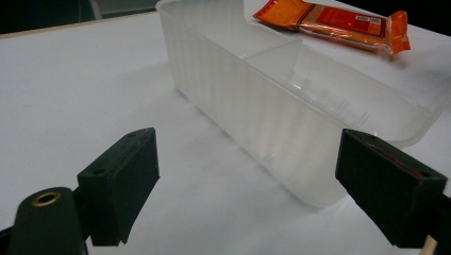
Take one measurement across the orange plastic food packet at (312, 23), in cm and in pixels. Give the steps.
Physical size ≈ 25.2 cm
Edge pixels: (256, 18), (406, 33)
Apparent size = √((406 − 256)² + (33 − 18)²) = 151 px
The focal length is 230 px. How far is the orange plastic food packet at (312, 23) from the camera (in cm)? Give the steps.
Distance = focal length × physical size / apparent size = 230 × 25.2 / 151 = 38.4 cm
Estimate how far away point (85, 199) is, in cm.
6.4
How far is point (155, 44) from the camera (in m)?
0.36
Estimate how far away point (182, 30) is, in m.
0.20
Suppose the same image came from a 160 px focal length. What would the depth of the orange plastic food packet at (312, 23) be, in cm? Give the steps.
Distance = focal length × physical size / apparent size = 160 × 25.2 / 151 = 26.7 cm
